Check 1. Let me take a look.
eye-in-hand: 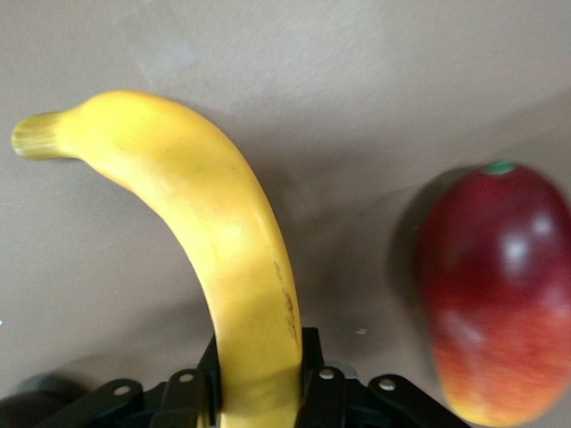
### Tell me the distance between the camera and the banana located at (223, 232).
12.0 cm

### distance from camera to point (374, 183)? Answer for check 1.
16.3 cm

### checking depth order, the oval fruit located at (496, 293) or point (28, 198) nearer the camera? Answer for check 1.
the oval fruit located at (496, 293)

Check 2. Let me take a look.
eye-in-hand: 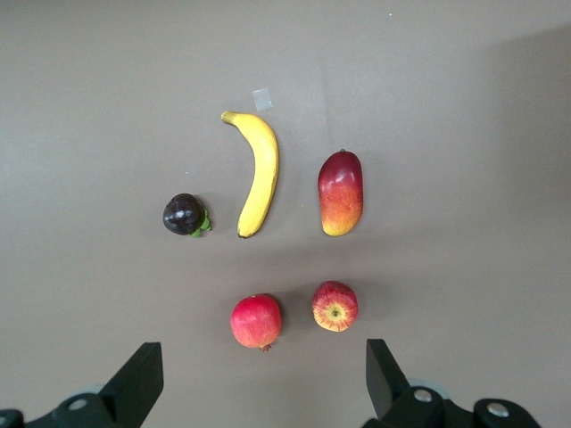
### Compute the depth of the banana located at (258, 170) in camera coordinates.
50.1 cm

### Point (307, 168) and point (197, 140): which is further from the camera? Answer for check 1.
point (307, 168)

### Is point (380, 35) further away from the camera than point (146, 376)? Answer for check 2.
yes

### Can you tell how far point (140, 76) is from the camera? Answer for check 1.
14.7 cm

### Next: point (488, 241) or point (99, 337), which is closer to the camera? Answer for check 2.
point (488, 241)

